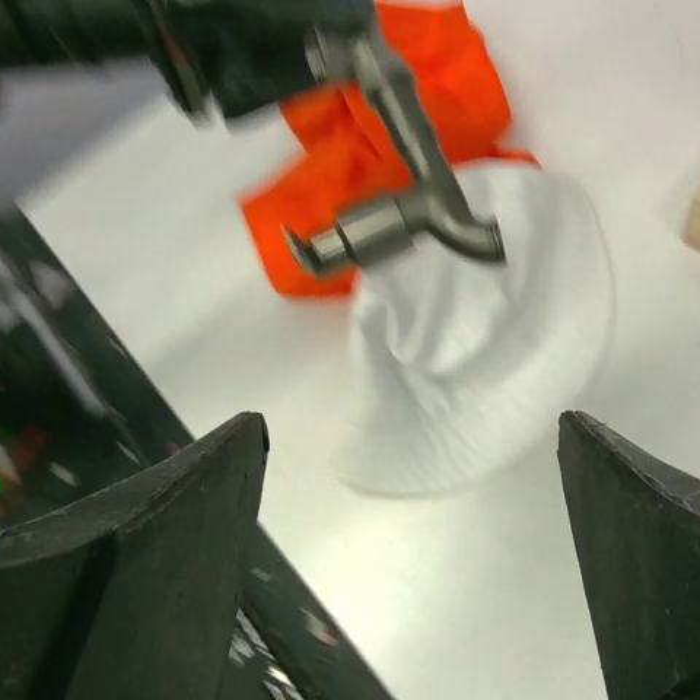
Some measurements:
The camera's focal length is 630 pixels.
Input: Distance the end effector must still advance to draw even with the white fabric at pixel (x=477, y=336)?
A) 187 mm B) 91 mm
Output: A)
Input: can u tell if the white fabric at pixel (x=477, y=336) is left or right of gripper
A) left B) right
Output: B)
